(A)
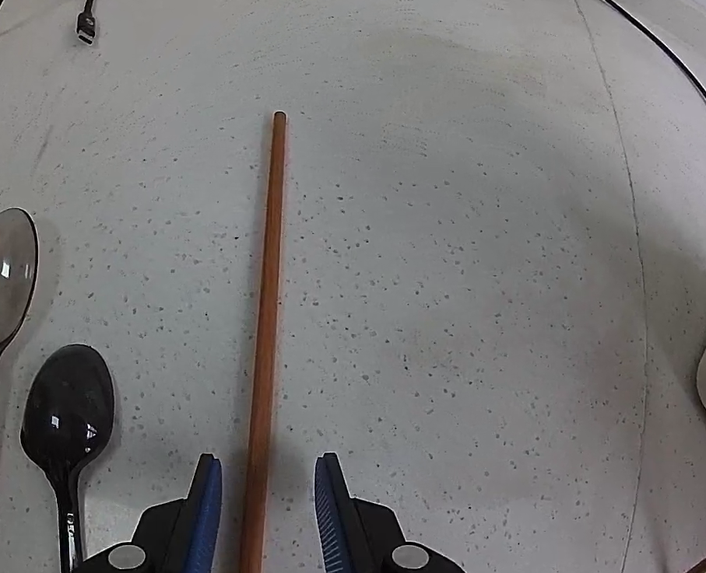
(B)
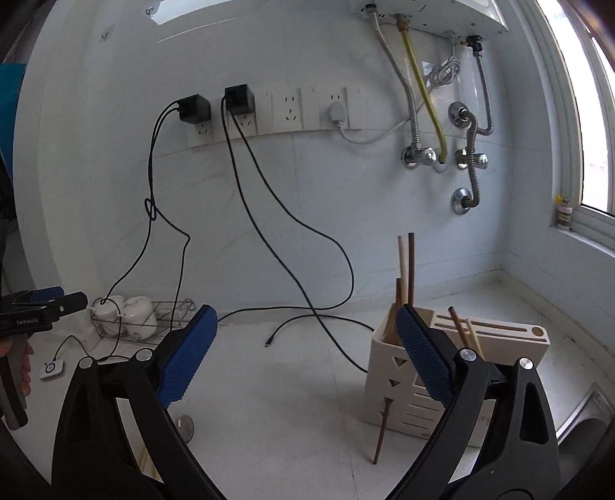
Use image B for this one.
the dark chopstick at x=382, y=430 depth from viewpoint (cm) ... 21
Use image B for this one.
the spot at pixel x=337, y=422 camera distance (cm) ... 26
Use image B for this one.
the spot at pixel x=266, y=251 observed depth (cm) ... 48
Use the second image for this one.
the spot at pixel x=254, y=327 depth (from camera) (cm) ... 51
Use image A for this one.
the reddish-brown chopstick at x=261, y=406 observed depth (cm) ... 13
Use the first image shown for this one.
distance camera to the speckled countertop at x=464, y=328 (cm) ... 15
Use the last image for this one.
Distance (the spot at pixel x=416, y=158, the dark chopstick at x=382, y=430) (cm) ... 45
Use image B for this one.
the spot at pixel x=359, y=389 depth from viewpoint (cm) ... 32
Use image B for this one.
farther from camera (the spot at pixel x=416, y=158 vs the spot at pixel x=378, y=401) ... spot at pixel x=416, y=158
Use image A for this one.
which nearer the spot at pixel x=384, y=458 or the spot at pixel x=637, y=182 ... spot at pixel x=384, y=458
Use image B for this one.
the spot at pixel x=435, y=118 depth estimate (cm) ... 36
